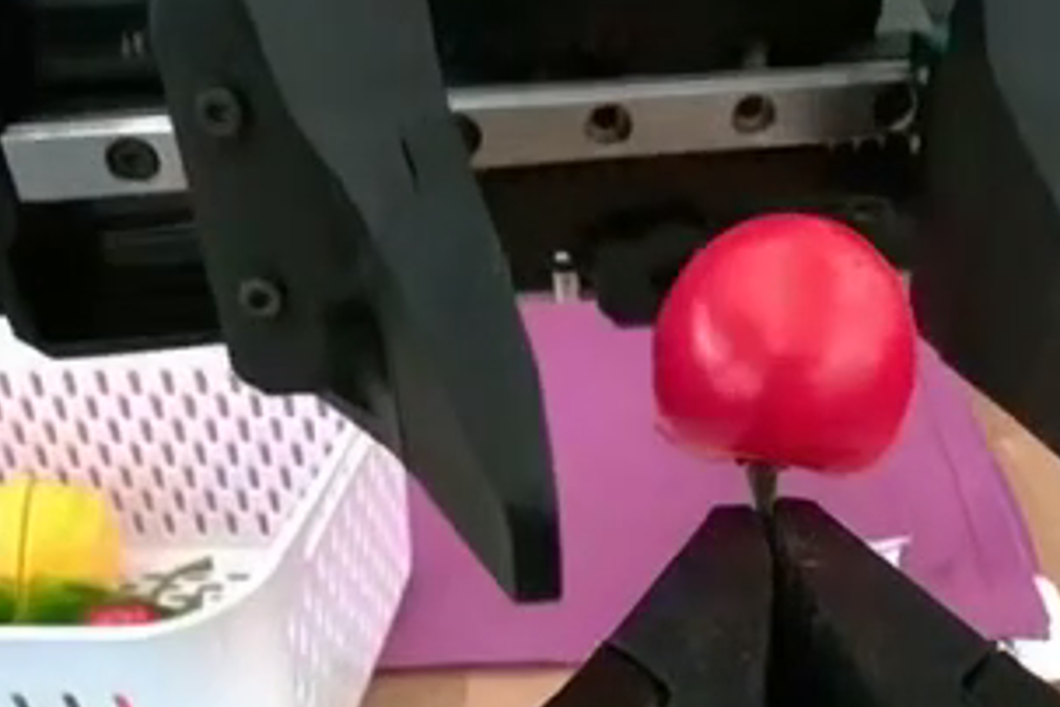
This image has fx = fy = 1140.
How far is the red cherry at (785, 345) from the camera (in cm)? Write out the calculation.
True size ≈ 2.3 cm
Opposite edges: (785, 215), (785, 467)
Size in the image = 467 − 215 = 252 px
Distance from the camera = focal length × true size / size in the image = 1140 × 2.3 / 252 = 10.4 cm
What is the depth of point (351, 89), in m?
0.114
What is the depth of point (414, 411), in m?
0.111
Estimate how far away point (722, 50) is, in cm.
15.3
